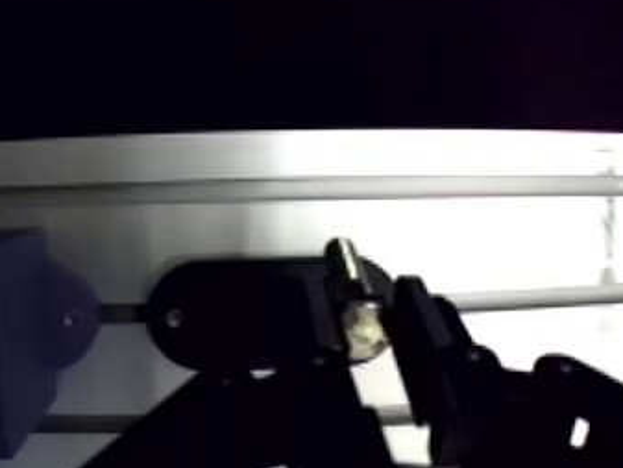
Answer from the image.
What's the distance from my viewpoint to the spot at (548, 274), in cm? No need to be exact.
31
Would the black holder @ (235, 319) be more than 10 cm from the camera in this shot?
Yes.
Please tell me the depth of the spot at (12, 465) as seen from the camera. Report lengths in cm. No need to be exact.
29
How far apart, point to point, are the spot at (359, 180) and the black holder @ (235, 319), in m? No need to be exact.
0.08
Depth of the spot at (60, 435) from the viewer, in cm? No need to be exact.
29
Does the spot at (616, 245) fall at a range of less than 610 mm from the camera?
Yes.
